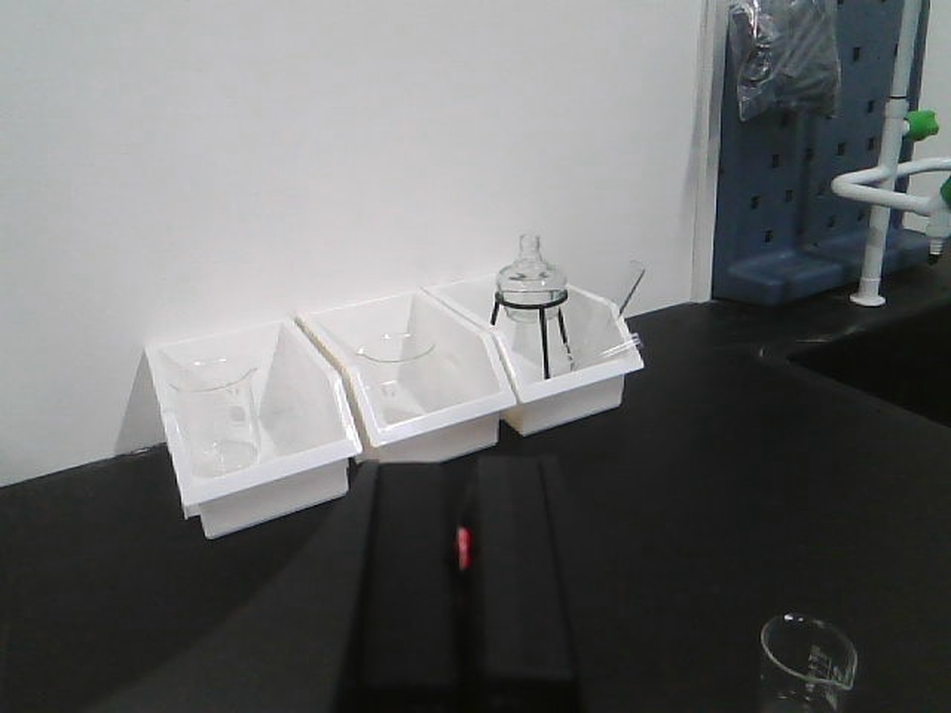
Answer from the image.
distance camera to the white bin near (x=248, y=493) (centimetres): 62.7
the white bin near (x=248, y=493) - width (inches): 5.9
